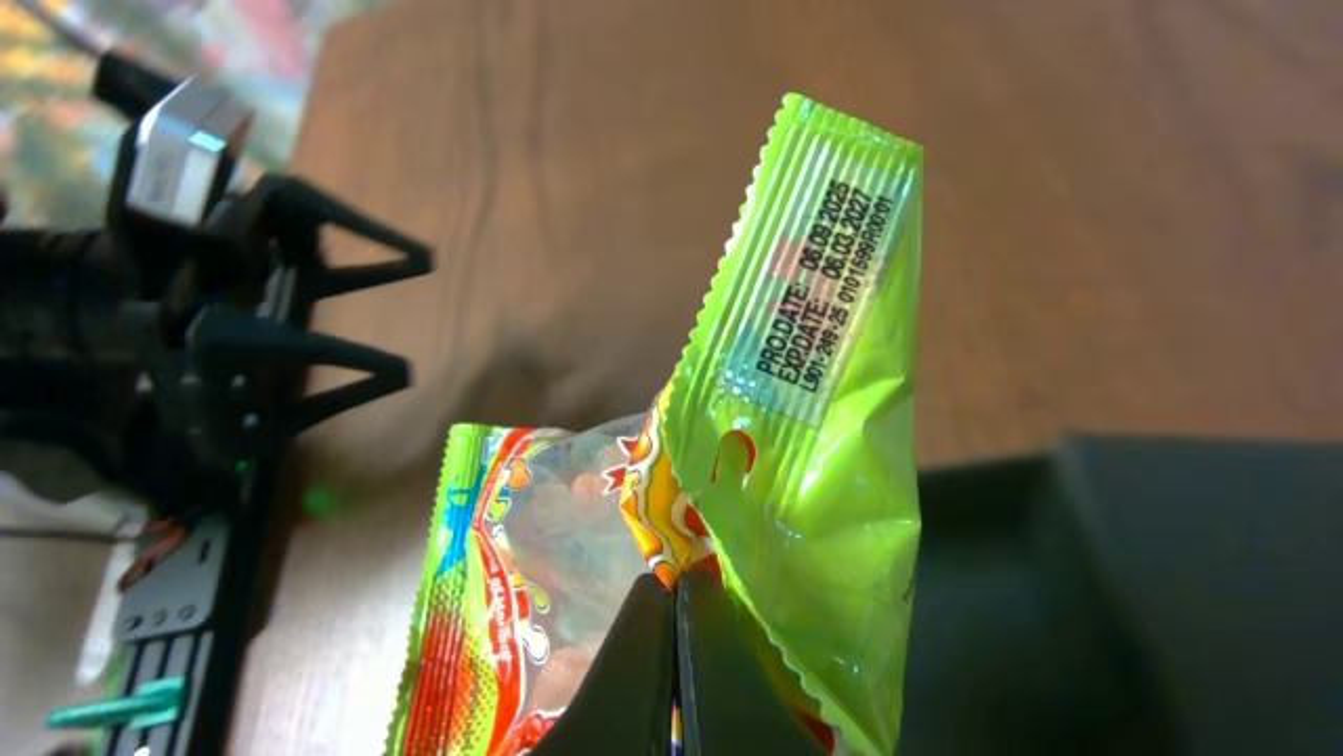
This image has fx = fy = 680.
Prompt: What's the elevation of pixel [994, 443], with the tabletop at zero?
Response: 0.0 cm

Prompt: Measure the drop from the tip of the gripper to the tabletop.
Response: 24.4 cm

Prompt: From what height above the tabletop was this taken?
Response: 34.0 cm

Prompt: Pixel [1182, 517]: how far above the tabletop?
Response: 6.5 cm

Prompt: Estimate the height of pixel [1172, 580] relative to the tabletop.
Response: 7.2 cm

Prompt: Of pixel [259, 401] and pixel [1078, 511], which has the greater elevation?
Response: pixel [259, 401]

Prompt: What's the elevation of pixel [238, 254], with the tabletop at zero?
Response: 17.3 cm

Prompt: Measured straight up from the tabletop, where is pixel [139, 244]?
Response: 19.4 cm

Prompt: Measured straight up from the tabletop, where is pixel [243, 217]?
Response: 17.4 cm

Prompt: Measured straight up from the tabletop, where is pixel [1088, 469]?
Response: 7.9 cm

